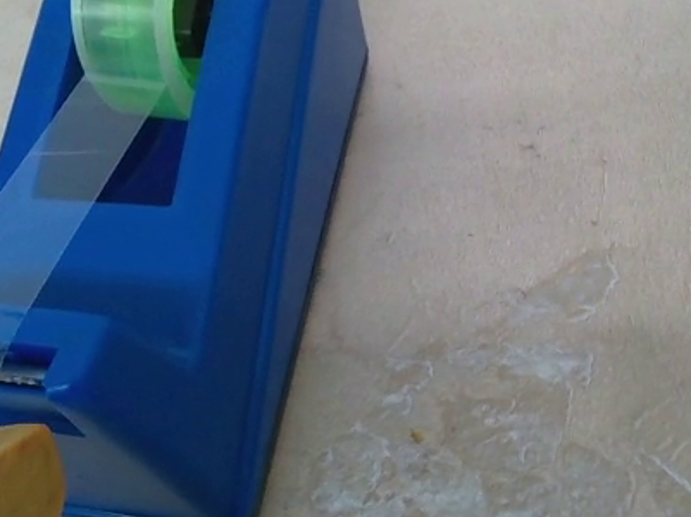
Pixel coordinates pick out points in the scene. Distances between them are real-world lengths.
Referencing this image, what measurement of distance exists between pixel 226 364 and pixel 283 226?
0.110 feet

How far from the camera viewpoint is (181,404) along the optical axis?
0.119 metres

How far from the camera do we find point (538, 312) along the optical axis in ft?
0.540

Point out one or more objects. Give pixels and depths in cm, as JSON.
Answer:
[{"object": "blue tape dispenser", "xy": [193, 236], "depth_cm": 12.7}, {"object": "green roll", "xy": [154, 4], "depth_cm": 12.9}]

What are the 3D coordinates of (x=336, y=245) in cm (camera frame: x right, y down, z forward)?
(-0.2, -0.4, 18.4)

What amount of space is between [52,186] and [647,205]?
0.144 metres

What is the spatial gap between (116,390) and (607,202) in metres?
0.134

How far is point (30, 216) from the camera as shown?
0.437 ft

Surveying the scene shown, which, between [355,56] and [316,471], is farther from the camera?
[355,56]

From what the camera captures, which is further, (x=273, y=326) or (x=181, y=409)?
(x=273, y=326)

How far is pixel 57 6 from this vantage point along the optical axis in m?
0.147

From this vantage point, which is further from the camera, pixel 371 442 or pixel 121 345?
pixel 371 442

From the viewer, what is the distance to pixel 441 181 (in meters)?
0.191

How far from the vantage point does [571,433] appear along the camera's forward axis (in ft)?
0.486

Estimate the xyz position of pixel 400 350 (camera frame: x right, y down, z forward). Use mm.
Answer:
(13, 22, 165)

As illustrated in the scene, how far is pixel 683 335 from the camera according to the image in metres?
0.156

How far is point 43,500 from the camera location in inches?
3.85
